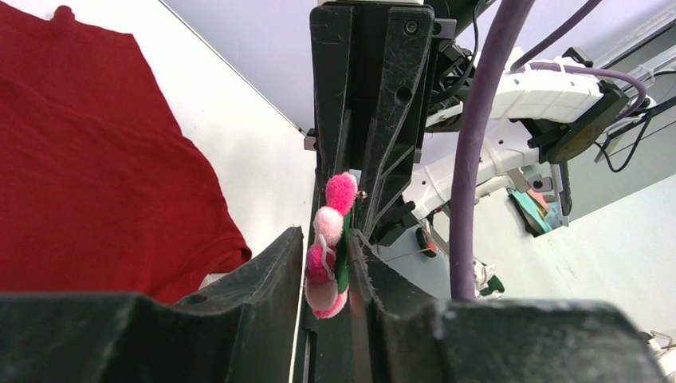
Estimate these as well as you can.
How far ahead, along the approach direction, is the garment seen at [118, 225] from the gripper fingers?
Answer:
Close to 9.4cm.
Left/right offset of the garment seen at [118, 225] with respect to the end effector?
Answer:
Best guess: 19.6cm to the left.
